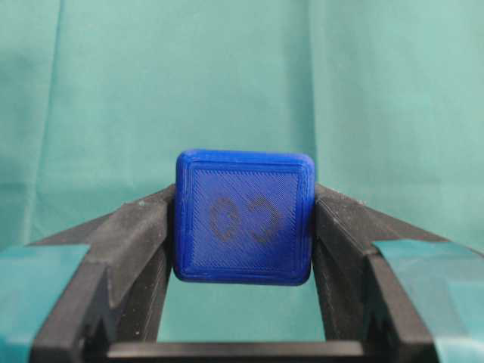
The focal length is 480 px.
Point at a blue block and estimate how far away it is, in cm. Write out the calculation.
Position in the image: (244, 204)
Edges: (175, 214), (310, 219)
Size in the image = sqrt((310 - 175)^2 + (219 - 214)^2) = 135 px
Real size: about 4.1 cm
Distance from the camera = focal length * real size / size in the image = 480 * 4.1 / 135 = 14.6 cm
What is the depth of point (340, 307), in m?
0.13
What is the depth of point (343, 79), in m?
0.44
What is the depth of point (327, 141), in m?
0.43
